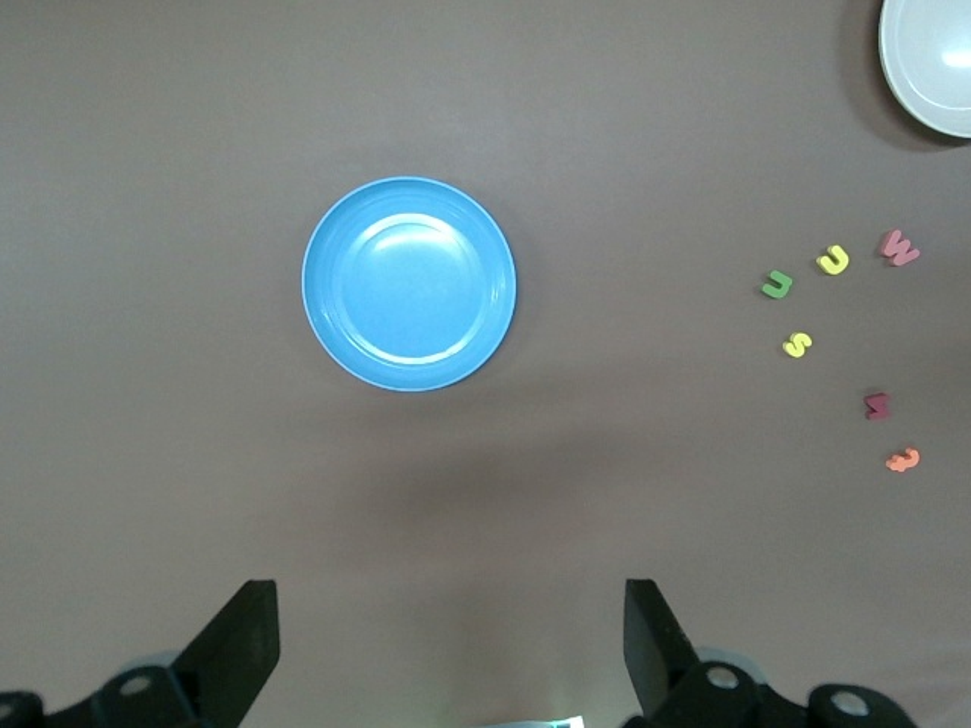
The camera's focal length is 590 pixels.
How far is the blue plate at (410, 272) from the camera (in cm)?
54.6
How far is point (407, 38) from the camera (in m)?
0.52
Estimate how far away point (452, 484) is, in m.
0.61
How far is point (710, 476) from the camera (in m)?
0.61
